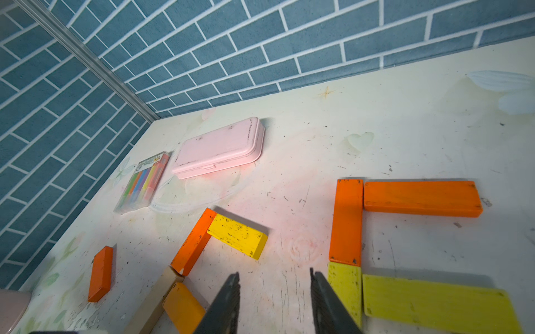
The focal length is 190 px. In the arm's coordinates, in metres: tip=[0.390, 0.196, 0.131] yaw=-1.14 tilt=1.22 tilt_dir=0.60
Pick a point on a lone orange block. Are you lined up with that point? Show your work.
Lone orange block: pixel (100, 274)
Spot straight below the gripper: (324, 312)
Gap right in the image ~ -0.376 m
Gap up in the image ~ 0.065 m
Image right, in the arm's axes = (cos(yaw), sin(yaw)) = (cos(-1.14), sin(-1.14)) = (0.418, -0.909)
Image up, in the arm's axes = (-sin(yaw), cos(yaw)) = (0.909, 0.418)
Move = gap right * image right + gap up * image up = -0.376 * (0.418, -0.909) + 0.065 * (0.909, 0.418) = (-0.098, 0.369) m
New position = tip + move = (0.390, 0.196) + (-0.098, 0.369) = (0.292, 0.565) m
Length of the move = sqrt((-0.098)**2 + 0.369**2) = 0.382 m
Lined up (within 0.02 m)? 0.382 >= 0.02, so no
